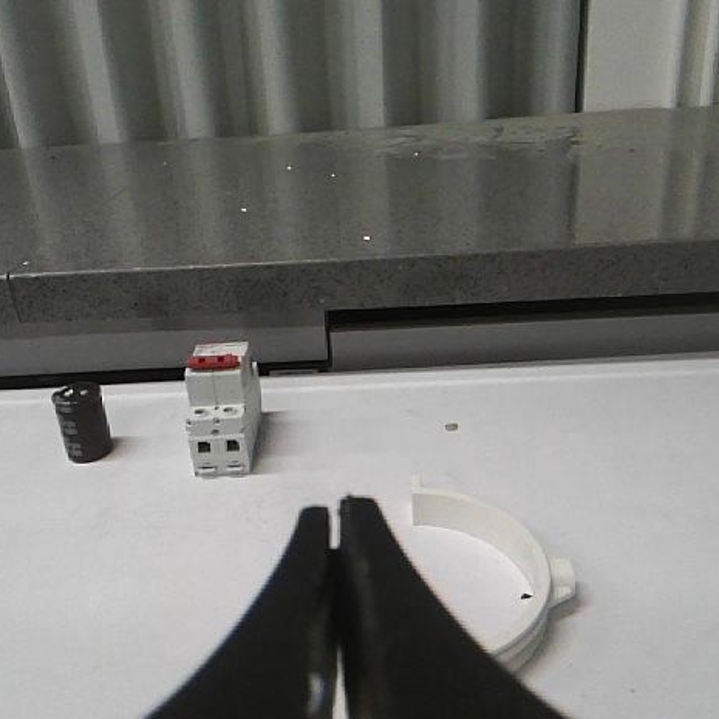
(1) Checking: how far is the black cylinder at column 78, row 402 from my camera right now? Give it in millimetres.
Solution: 487 millimetres
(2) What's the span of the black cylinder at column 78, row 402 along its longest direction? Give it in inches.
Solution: 2.0 inches
